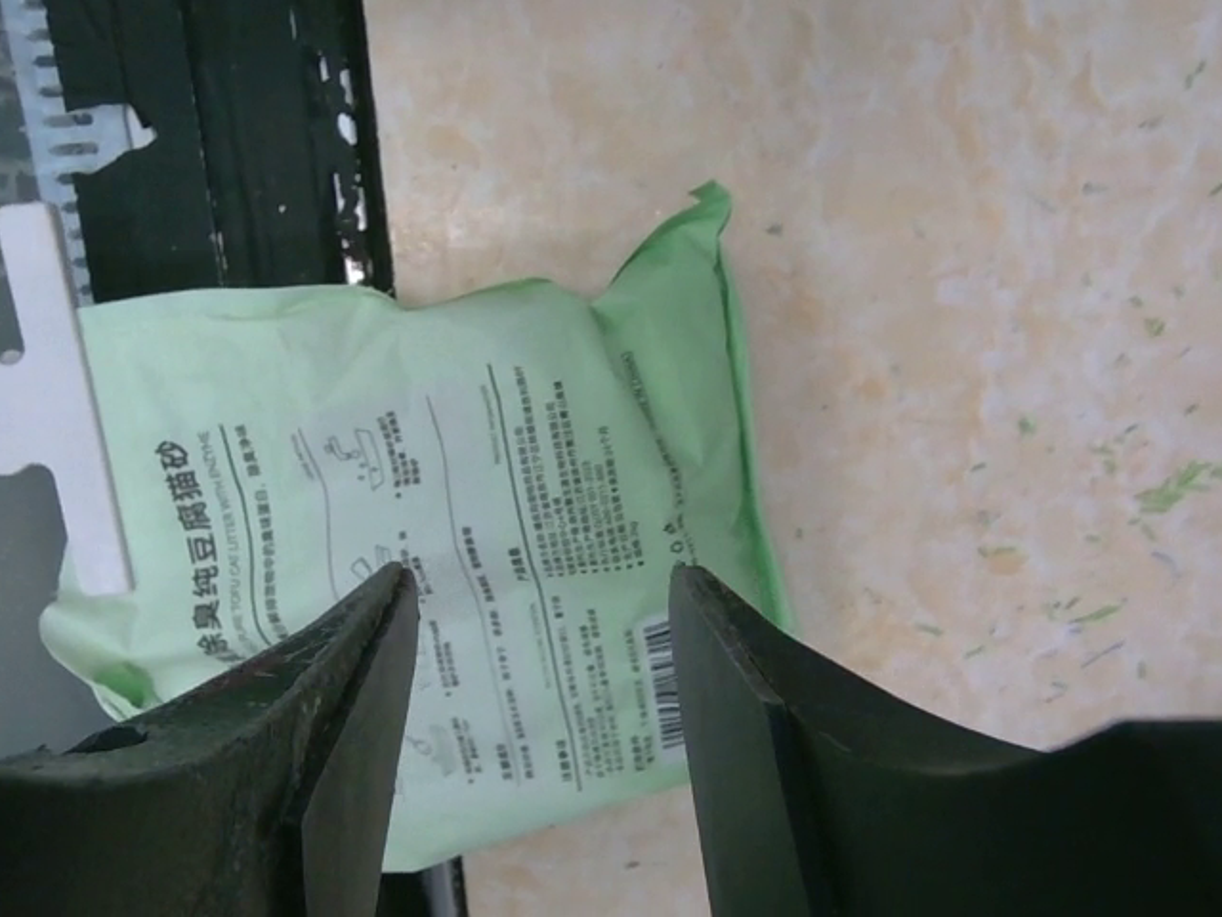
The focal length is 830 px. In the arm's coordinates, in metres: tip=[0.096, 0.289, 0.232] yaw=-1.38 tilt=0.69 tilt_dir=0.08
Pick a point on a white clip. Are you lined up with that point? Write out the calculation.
White clip: at (33, 409)
Spot straight below the gripper: (517, 441)
Offset right in the image ≈ -0.191 m
Offset up in the image ≈ 0.007 m
Image right, in the arm's axes = (cos(yaw), sin(yaw)) = (cos(-1.38), sin(-1.38)) = (0.190, -0.982)
Image up, in the arm's axes = (-sin(yaw), cos(yaw)) = (0.982, 0.190)
Move = offset right * image right + offset up * image up = -0.191 * (0.190, -0.982) + 0.007 * (0.982, 0.190) = (-0.029, 0.189) m
New position = tip + move = (0.096, 0.289) + (-0.029, 0.189) = (0.067, 0.478) m
Distance to move = sqrt((-0.029)^2 + 0.189^2) = 0.191 m
Lined up (within 0.02 m)? 0.191 >= 0.02, so no
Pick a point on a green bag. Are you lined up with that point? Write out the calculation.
Green bag: at (495, 438)
Spot straight below the gripper: (517, 441)
Offset right in the image ≈ -0.008 m
Offset up in the image ≈ 0.001 m
Image right, in the arm's axes = (cos(yaw), sin(yaw)) = (cos(-1.38), sin(-1.38)) = (0.190, -0.982)
Image up, in the arm's axes = (-sin(yaw), cos(yaw)) = (0.982, 0.190)
Move = offset right * image right + offset up * image up = -0.008 * (0.190, -0.982) + 0.001 * (0.982, 0.190) = (-0.001, 0.008) m
New position = tip + move = (0.096, 0.289) + (-0.001, 0.008) = (0.095, 0.297) m
Distance to move = sqrt((-0.001)^2 + 0.008^2) = 0.008 m
Lined up (within 0.02 m)? 0.008 < 0.02, so yes
